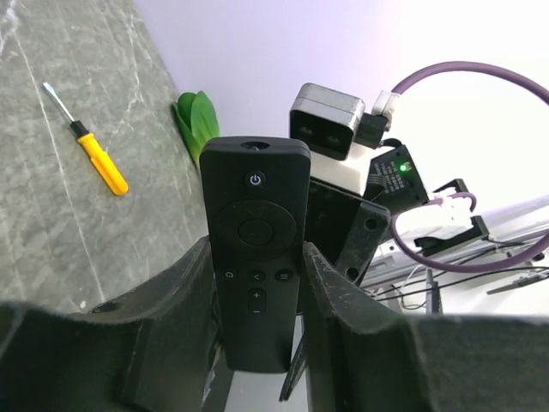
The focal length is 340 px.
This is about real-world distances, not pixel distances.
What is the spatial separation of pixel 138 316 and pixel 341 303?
4.6 cm

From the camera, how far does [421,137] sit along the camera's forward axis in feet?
2.50

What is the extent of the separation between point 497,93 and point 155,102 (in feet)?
2.31

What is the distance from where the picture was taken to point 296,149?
0.12 m

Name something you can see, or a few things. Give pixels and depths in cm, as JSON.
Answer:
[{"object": "remote control", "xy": [255, 257], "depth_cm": 14.2}]

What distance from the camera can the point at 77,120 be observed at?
1.278 ft

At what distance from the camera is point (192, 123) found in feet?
2.09

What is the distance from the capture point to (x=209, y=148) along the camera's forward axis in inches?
4.73

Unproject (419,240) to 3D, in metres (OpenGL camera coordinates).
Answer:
(0.228, -0.051, -0.520)

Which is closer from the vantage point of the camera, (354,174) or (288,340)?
(288,340)

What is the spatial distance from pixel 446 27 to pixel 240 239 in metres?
0.75

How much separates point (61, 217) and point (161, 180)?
0.702 feet

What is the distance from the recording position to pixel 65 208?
345 mm

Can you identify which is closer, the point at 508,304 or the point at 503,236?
the point at 503,236

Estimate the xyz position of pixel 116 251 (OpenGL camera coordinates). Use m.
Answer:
(-0.184, -0.050, -0.391)

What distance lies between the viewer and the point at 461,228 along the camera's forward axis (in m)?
0.47

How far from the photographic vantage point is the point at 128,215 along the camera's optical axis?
0.43 meters

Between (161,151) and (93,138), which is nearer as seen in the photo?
(93,138)
